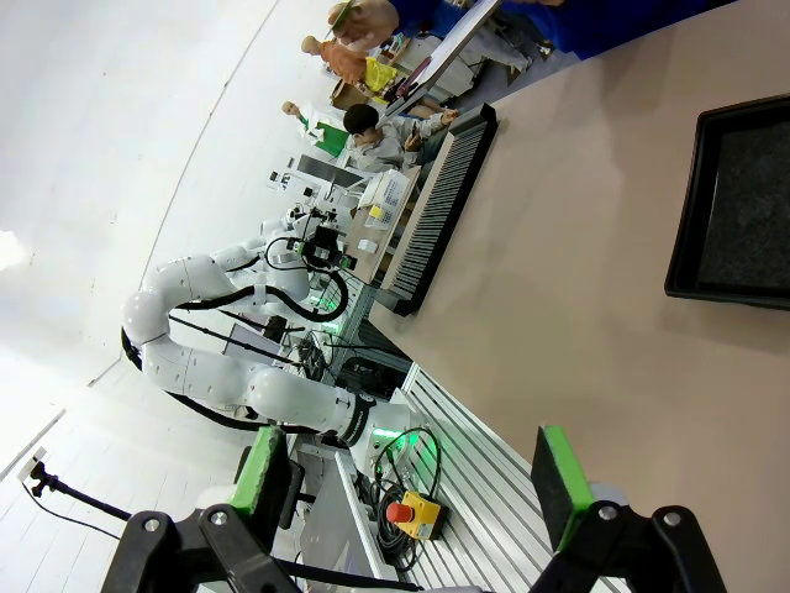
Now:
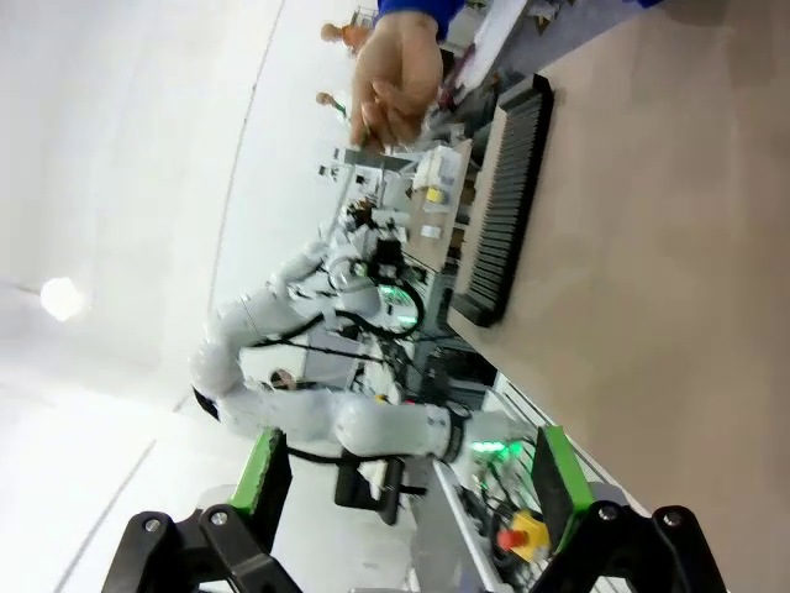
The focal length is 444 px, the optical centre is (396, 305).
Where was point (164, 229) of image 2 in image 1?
[111, 203]
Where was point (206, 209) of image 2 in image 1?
[155, 192]
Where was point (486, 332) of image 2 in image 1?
[402, 323]
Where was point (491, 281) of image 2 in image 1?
[413, 276]
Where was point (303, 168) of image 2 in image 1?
[256, 172]
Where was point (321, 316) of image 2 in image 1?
[252, 289]
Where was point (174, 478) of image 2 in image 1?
[78, 452]
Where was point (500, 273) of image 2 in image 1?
[422, 270]
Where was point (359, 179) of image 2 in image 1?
[308, 192]
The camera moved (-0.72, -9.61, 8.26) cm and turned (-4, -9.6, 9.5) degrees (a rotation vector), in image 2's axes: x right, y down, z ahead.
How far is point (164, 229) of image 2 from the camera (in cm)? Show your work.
Match in image 1: (111, 203)
Lens distortion: too large to triangulate
Estimated depth ~ 469.8 cm
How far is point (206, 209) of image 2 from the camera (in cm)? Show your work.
Match in image 1: (155, 192)
Lens distortion: too large to triangulate
Estimated depth ~ 474.5 cm
